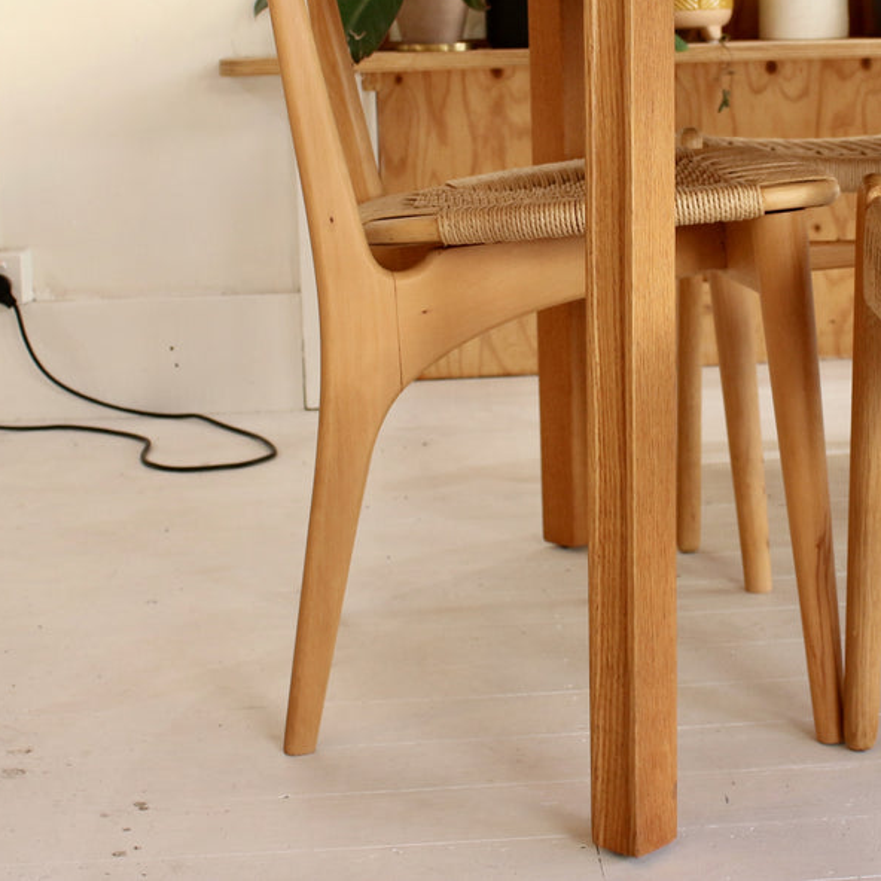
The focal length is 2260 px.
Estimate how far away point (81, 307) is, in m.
2.597
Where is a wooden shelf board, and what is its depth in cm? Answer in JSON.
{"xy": [799, 52], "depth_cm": 264.9}
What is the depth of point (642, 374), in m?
1.566
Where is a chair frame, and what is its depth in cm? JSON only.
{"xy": [459, 286], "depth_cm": 169.7}
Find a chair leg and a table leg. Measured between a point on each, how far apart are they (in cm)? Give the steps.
Chair leg: pixel (865, 506), depth ≈ 164.9 cm
Table leg: pixel (627, 347), depth ≈ 156.4 cm
Difference in the image plane ≈ 21.3 cm
Depth difference = 164.9 − 156.4 = 8.5 cm
Straight-line distance = √(difference in the image plane² + depth difference²) = √(21.3² + 8.5²) = 22.9 cm
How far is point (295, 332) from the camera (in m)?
2.616
